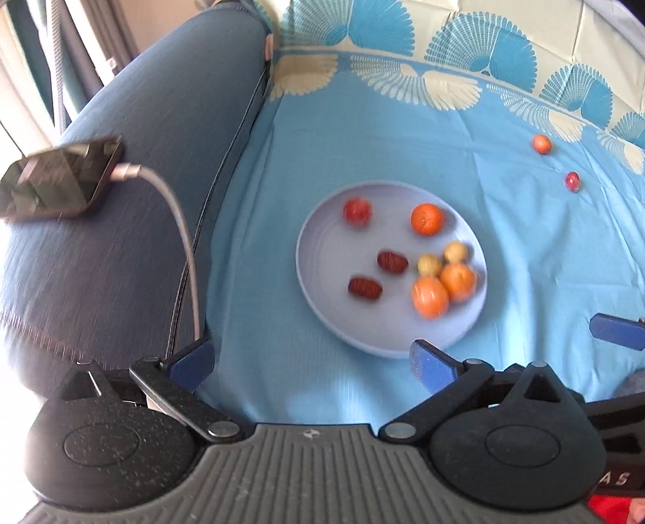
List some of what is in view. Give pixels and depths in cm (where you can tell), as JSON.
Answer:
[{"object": "phone", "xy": [60, 177]}, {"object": "pale lilac plate", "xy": [322, 242], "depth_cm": 30.7}, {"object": "small red fruit", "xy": [573, 181]}, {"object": "blue sofa armrest", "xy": [141, 201], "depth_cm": 20.1}]

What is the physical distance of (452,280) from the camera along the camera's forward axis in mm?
264

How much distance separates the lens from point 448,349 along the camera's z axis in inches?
10.45

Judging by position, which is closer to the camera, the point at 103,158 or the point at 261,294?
the point at 103,158

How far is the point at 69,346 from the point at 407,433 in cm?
19.7

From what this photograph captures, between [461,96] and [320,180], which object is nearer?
[320,180]

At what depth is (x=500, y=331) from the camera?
0.884 feet

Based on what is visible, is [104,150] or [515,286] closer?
[104,150]

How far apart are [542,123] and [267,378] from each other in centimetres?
67.9

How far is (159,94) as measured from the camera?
0.24 metres

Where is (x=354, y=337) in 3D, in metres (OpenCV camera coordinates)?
(0.036, 0.060, 0.261)

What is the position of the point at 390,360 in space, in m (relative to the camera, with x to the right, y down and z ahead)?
(0.070, 0.084, 0.264)

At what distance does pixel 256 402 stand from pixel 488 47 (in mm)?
724

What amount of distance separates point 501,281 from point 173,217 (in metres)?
0.34

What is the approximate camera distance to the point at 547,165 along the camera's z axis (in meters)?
0.38

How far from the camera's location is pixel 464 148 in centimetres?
39.6

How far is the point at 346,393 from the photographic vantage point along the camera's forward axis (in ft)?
0.82

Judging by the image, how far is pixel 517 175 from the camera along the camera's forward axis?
37.1cm
